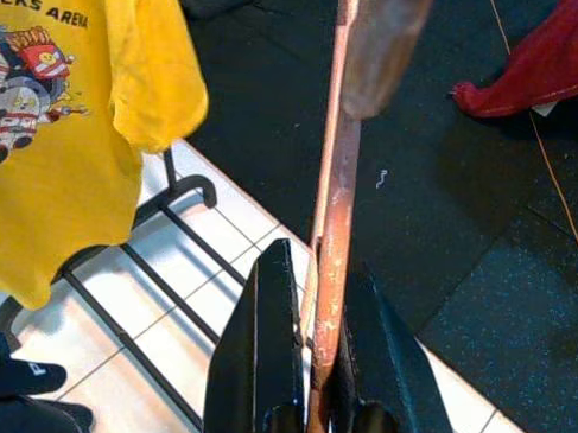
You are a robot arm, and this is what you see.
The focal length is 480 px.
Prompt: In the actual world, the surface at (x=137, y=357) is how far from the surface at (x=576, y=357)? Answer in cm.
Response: Straight line: 79.3cm.

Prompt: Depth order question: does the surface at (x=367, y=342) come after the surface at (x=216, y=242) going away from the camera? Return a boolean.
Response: False

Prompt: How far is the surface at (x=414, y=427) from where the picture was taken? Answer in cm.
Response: I'd estimate 6.8cm.

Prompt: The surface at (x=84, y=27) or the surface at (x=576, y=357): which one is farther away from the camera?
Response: My answer is the surface at (x=576, y=357).

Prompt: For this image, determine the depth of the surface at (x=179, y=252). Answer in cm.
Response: 98.3cm.

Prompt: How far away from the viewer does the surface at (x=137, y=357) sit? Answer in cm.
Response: The camera is 85.4cm from the surface at (x=137, y=357).

